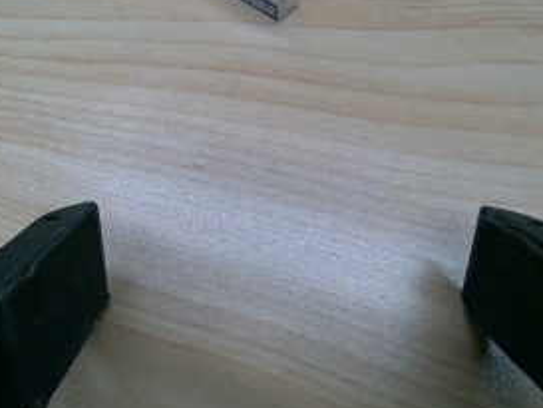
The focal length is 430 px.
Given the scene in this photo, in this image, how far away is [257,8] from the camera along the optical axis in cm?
14.6

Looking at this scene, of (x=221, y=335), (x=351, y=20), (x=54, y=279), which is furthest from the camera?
(x=351, y=20)

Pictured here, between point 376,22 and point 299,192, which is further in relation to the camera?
point 376,22

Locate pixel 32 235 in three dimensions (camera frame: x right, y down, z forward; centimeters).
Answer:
(-4.1, 0.5, 7.2)

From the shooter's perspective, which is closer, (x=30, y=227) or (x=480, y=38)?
(x=30, y=227)

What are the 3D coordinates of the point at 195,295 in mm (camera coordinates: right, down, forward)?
(-18, 22, 101)

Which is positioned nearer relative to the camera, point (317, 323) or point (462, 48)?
point (317, 323)

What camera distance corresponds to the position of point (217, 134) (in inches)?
4.81

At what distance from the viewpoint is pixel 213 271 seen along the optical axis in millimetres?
104

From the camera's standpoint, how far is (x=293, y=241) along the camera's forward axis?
0.355ft

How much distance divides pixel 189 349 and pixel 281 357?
0.067 ft

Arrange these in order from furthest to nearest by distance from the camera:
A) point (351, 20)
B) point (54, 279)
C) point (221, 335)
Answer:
point (351, 20) > point (221, 335) > point (54, 279)

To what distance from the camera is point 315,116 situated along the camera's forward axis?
127mm

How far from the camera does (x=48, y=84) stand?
0.418 ft

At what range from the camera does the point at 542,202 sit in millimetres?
117

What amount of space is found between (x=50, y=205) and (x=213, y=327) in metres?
0.05

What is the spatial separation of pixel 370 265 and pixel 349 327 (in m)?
0.02

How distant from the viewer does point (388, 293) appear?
0.10m

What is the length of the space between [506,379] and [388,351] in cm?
2.6

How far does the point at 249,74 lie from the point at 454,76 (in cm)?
6.3

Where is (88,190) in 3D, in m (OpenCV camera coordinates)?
(-0.048, -0.004, 0.112)

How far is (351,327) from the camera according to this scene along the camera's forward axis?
0.10m
